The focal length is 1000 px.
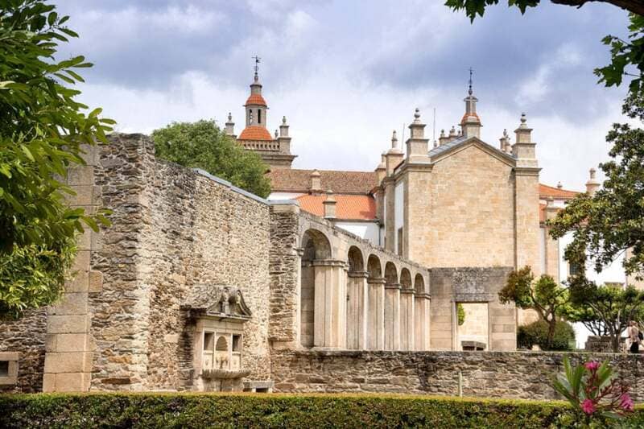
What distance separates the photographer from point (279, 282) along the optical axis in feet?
65.2

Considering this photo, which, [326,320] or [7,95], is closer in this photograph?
[7,95]

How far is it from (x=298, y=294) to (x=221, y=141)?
31.1m

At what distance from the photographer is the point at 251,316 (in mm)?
18125

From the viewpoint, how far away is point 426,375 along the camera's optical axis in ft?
59.6

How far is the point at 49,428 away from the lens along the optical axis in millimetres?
12875

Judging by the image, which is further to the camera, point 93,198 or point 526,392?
point 526,392

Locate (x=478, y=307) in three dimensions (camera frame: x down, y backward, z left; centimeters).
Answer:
(425, -4600, -718)

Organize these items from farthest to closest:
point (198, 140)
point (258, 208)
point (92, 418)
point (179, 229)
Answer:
point (198, 140)
point (258, 208)
point (179, 229)
point (92, 418)

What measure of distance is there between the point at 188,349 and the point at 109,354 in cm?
188

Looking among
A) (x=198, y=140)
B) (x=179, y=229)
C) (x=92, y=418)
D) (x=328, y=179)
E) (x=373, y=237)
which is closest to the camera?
(x=92, y=418)

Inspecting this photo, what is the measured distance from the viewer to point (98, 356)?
47.2ft

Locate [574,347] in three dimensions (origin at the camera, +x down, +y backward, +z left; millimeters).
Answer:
(5803, -43812, -11025)

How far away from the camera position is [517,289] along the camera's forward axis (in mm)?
30891

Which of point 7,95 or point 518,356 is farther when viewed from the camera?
point 518,356

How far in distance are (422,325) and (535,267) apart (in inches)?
631

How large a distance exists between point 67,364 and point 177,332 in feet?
6.65

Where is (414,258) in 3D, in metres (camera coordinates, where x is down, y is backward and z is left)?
(2.11, -47.88, -4.40)

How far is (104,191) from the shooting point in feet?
48.7

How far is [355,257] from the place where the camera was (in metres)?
25.3

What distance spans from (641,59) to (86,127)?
5165 mm

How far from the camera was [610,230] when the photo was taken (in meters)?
23.2

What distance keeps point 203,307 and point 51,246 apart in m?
4.12
